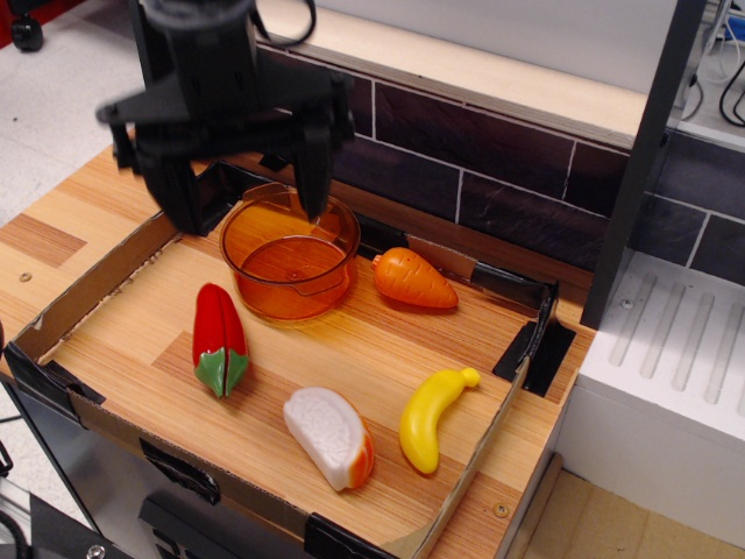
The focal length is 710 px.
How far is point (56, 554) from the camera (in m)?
0.257
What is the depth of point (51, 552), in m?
0.258
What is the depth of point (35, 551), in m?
0.258
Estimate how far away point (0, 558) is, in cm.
25.7
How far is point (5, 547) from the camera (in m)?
0.259
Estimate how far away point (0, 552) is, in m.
0.258
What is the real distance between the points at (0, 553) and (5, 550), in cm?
0.2
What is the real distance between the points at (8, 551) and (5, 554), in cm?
0.2
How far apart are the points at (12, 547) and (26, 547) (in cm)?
0.5
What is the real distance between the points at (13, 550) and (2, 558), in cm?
0.4
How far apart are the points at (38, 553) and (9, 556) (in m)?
0.010
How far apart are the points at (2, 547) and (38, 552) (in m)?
0.014
